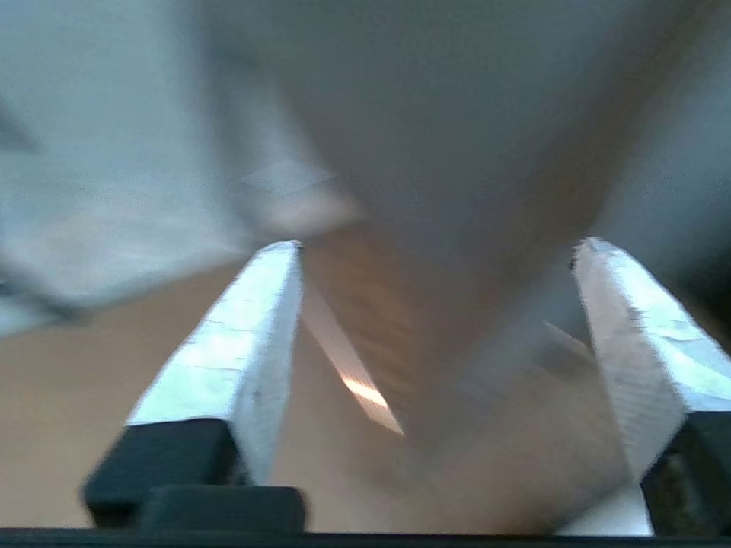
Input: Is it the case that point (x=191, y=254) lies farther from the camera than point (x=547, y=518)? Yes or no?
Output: Yes
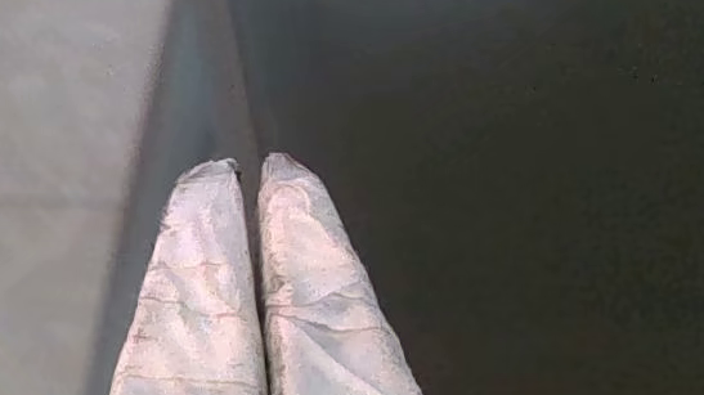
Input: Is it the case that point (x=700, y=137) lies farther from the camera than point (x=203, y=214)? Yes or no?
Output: Yes
